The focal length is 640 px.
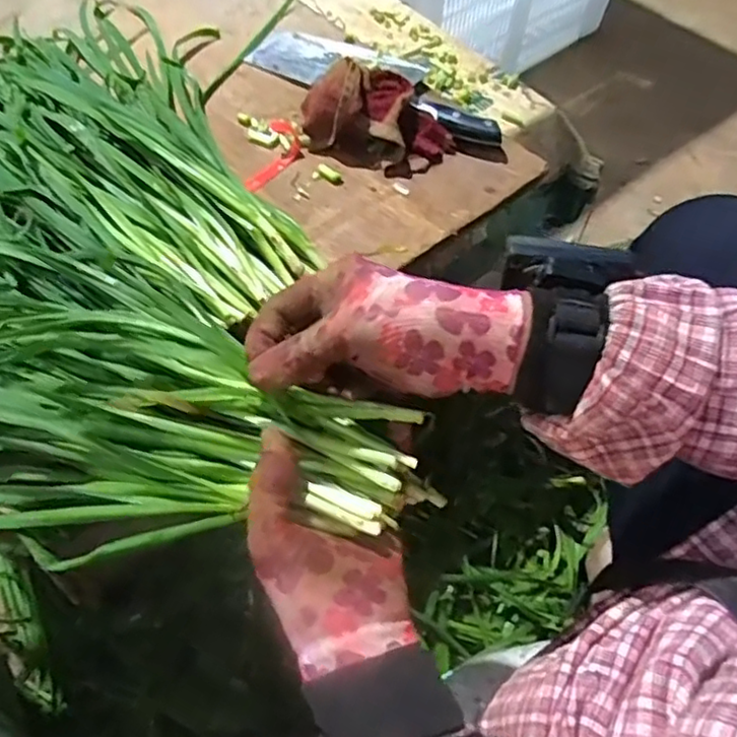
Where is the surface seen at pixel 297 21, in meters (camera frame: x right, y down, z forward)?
(-0.079, -0.388, 0.713)

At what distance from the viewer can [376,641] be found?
31.2 centimetres

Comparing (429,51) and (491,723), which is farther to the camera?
(429,51)

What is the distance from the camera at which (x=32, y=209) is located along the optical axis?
0.485 metres

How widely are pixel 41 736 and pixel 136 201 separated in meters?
0.519

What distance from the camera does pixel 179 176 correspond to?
0.503m

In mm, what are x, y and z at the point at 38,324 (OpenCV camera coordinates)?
(-211, -28, 405)

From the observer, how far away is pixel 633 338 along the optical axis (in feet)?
0.991

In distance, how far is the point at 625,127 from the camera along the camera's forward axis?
1.231 metres

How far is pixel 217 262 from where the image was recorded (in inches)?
18.47

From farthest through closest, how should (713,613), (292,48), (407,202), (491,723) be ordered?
(292,48), (407,202), (491,723), (713,613)

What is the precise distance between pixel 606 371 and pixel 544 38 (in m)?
1.176

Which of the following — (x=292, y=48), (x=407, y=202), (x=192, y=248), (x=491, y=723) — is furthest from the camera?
(x=292, y=48)

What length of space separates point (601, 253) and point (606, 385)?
8.8cm

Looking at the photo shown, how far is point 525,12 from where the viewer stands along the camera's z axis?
116.5 cm

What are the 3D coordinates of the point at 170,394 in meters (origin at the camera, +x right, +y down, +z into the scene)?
(-0.114, 0.015, 0.365)

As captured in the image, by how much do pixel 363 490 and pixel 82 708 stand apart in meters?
0.467

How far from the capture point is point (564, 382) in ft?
1.034

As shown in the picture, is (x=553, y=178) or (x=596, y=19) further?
(x=596, y=19)

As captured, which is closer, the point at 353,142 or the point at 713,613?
the point at 713,613

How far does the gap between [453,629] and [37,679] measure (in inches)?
17.57

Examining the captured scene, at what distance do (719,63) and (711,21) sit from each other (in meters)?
0.165

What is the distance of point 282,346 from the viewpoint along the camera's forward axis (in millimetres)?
330
